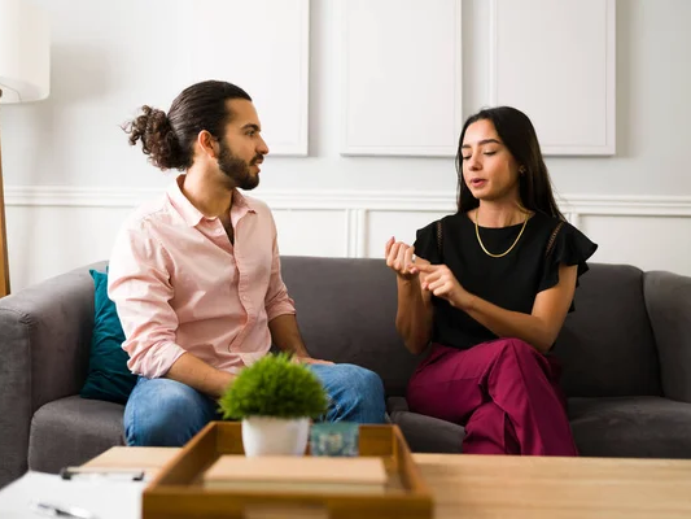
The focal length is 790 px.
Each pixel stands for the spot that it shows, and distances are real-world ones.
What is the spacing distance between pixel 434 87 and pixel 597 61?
593 mm

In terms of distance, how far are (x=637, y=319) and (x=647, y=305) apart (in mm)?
69

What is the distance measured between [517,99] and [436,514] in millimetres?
2074

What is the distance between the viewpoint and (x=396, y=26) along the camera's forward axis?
2.85 meters

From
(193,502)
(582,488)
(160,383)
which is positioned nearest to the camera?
(193,502)

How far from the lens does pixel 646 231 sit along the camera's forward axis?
2860 millimetres

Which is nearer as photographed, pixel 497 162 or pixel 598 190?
pixel 497 162

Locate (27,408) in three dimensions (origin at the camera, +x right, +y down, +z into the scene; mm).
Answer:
(-752, 351, 1877)

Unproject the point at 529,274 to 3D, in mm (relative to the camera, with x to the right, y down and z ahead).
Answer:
(507, 41, 2169)

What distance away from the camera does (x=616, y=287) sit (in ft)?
8.19

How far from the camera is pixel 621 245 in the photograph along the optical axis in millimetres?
2862

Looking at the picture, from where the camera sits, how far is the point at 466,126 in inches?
90.7

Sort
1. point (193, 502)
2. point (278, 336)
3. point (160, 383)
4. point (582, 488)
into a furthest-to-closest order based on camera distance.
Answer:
point (278, 336), point (160, 383), point (582, 488), point (193, 502)

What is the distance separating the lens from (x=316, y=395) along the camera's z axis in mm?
1168

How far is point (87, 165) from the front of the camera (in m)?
2.90

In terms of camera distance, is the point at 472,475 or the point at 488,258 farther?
the point at 488,258

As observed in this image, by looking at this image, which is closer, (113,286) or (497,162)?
(113,286)

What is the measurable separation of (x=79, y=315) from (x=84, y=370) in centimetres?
15

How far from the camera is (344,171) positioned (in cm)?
288

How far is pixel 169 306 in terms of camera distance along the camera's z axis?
6.04ft

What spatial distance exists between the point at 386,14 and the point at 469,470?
6.55ft

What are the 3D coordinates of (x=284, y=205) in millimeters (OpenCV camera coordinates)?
(-221, -195, 2870)

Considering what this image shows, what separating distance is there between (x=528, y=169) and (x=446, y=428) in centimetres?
80
